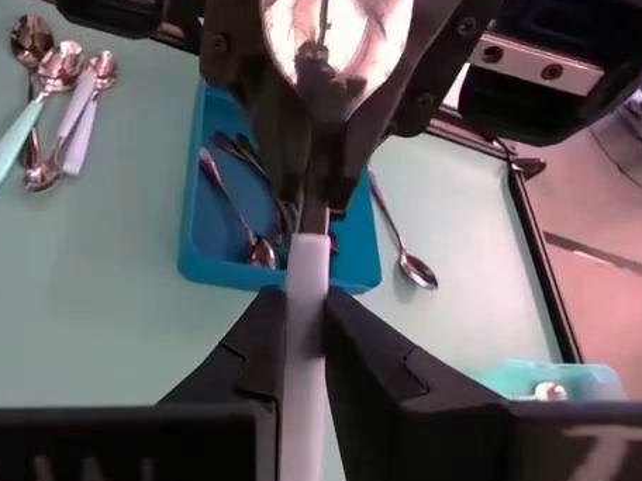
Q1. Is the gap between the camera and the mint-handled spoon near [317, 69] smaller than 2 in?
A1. no

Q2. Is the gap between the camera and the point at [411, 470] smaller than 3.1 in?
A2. yes

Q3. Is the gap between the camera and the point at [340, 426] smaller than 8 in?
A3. yes

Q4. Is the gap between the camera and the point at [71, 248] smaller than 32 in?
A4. yes

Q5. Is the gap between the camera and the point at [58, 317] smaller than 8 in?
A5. no

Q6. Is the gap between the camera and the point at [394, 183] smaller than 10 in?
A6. no

